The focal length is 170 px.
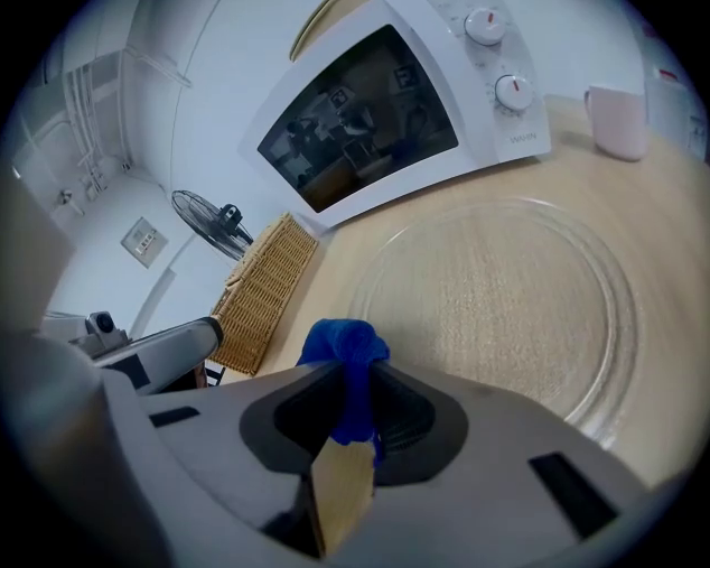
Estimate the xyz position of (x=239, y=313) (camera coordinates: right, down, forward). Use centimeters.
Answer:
(-17.7, 4.5, 23.0)

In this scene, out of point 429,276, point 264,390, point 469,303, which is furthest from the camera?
point 429,276

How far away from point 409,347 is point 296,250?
286 millimetres

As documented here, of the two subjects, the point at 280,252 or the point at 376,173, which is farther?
the point at 280,252

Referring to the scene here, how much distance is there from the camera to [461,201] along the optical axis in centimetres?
18.0

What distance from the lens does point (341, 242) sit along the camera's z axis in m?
0.311

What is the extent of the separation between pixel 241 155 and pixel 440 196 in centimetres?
35.6

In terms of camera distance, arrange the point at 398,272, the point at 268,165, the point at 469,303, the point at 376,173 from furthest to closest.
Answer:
the point at 268,165 → the point at 376,173 → the point at 398,272 → the point at 469,303

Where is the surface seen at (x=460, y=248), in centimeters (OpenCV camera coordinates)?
(10.1, -3.4, 14.5)

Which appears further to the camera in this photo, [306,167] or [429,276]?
[306,167]

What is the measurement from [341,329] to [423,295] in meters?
0.080

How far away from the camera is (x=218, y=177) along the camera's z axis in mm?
1012

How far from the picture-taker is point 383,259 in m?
0.205

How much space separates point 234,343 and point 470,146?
1.373ft

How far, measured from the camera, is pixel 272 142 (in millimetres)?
213

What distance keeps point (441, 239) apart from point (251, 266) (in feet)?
0.910

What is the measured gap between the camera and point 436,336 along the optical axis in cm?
11.6

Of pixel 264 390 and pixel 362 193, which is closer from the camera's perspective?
pixel 264 390

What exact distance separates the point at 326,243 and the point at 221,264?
155.9cm

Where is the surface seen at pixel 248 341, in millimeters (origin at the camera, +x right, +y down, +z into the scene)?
(-166, 90, 233)

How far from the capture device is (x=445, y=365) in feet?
0.331

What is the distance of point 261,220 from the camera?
4.366ft

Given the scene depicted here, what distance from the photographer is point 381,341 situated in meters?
0.112
